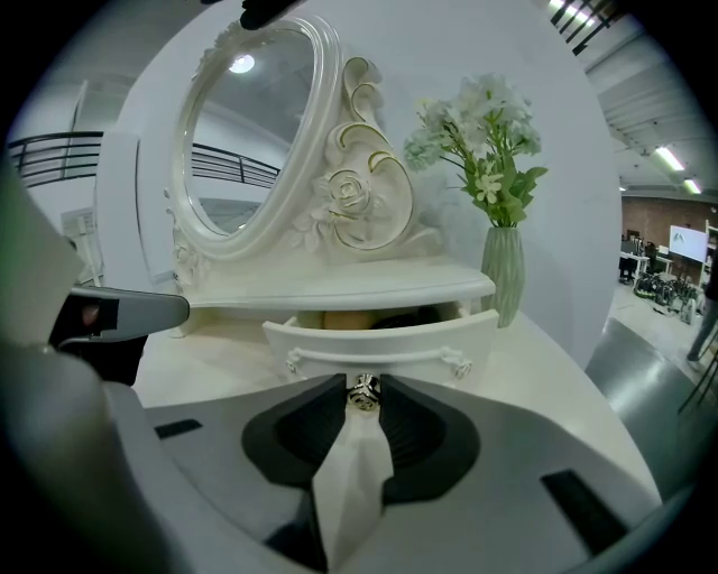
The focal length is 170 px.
Out of the spot at pixel x=357, y=170 and the small curved-front white drawer near x=381, y=340, which is closer in? Format: JSON
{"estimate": "small curved-front white drawer near x=381, y=340"}
Need depth of the small silver-coloured metal knob near x=361, y=394 from the camera. [centimetres] Format: JSON
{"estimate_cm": 9.6}
Find the depth of the spot at pixel x=480, y=290. [centimetres] Format: JSON
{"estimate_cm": 10.0}
Which is nearer to us in this shot, the spot at pixel x=302, y=195 or the spot at pixel x=438, y=151? Format: JSON
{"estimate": "spot at pixel x=438, y=151"}
Please tell me the depth of the spot at pixel x=398, y=191 as seen from the camera. [centimetres] Format: JSON
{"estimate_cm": 19.6}
How far back from the lens is the spot at pixel x=242, y=267 (centimetres)? Format: JSON
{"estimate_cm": 29.9}
Depth reading at the spot at pixel x=401, y=257 (centimetres)? Format: JSON
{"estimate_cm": 22.6}
The small curved-front white drawer near x=381, y=340 from the small silver-coloured metal knob near x=361, y=394, distance (centimetres)? Format: JSON
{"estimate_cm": 3.7}
